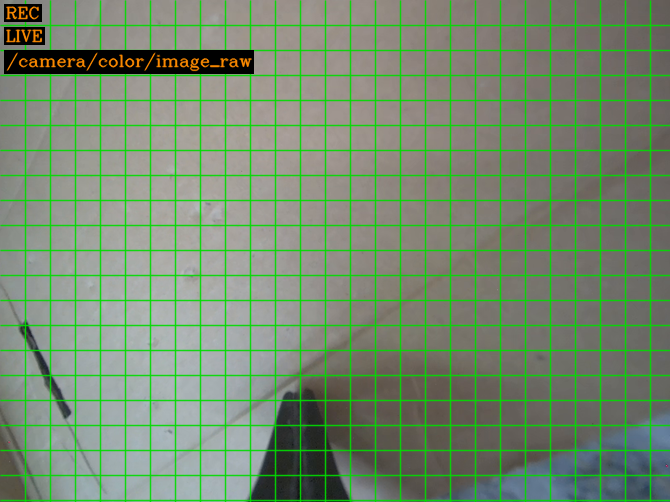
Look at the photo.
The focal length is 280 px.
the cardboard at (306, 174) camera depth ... 88 millimetres
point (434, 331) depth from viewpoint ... 83 millimetres
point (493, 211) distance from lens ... 76 millimetres
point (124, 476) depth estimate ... 131 millimetres
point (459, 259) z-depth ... 80 millimetres
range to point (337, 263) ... 88 millimetres
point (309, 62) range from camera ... 83 millimetres
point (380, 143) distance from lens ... 81 millimetres
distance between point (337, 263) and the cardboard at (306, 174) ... 28 millimetres
